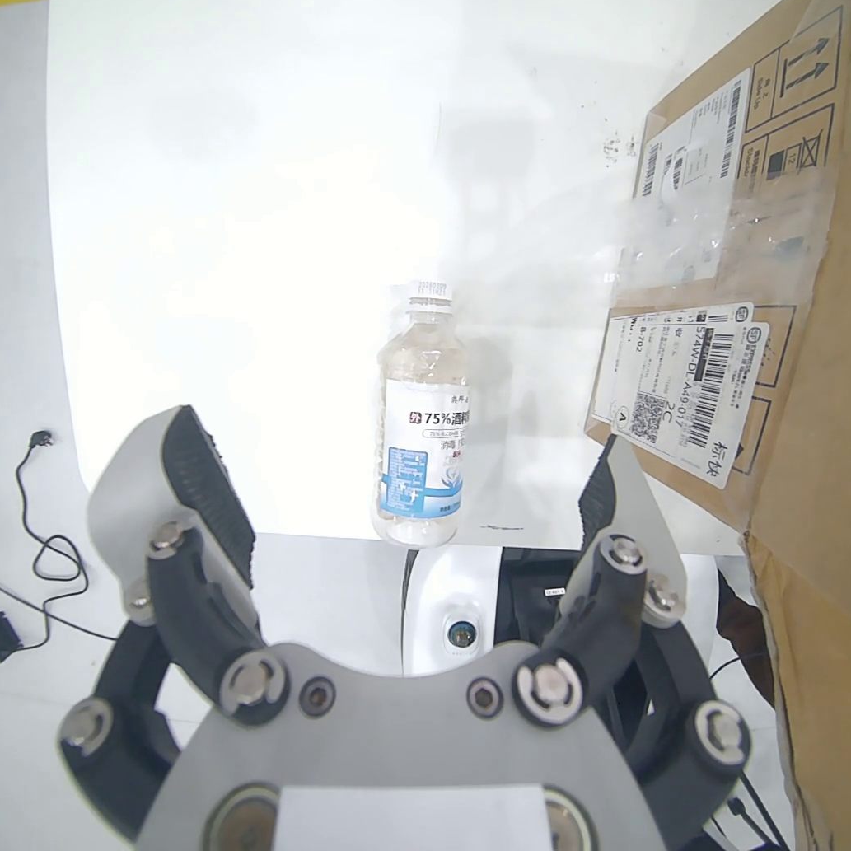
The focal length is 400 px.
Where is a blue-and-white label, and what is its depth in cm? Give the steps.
Position in the image: (424, 426)
Edge pixels: (420, 517), (428, 384)
Size in pixels = sqrt((428 - 420)^2 + (517 - 384)^2) = 133 px
Actual size ≈ 8.7 cm
Depth = focal length * actual size / size in pixels = 400 * 8.7 / 133 = 26.2 cm
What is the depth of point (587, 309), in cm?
29.1
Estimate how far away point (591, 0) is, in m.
0.241
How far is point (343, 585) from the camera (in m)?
1.031
